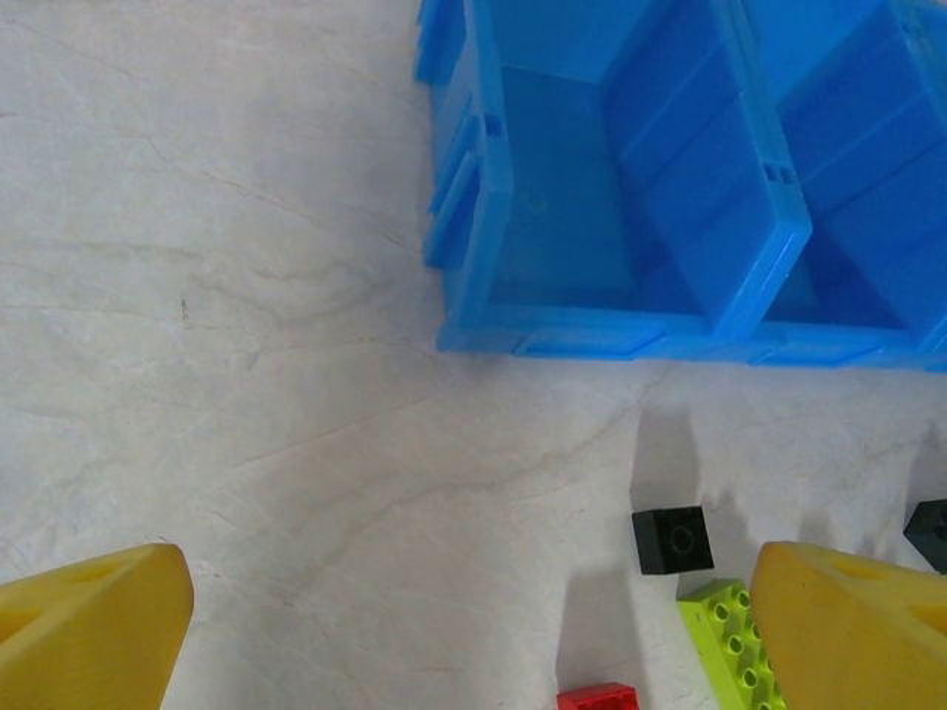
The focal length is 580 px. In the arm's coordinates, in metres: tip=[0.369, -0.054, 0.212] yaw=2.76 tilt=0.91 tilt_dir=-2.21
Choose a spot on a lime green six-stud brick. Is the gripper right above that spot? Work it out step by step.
Lime green six-stud brick: at (718, 617)
Where the gripper would land: (335, 601)
Error right in the picture ≈ 0.191 m
Error up in the picture ≈ -0.008 m
Picture right, in the arm's axes = (cos(yaw), sin(yaw)) = (cos(2.76), sin(2.76)) = (-0.928, 0.372)
Picture up, in the arm's axes = (-sin(yaw), cos(yaw)) = (-0.372, -0.928)
Move = error right × picture right + error up × picture up = 0.191 × (-0.928, 0.372) + (-0.008) × (-0.372, -0.928) = (-0.174, 0.078) m
New position = tip + move = (0.369, -0.054) + (-0.174, 0.078) = (0.195, 0.024) m
Length of the move = √((-0.174)² + 0.078²) = 0.191 m
Lined up (within 0.02 m)? 0.191 ≥ 0.02, so no
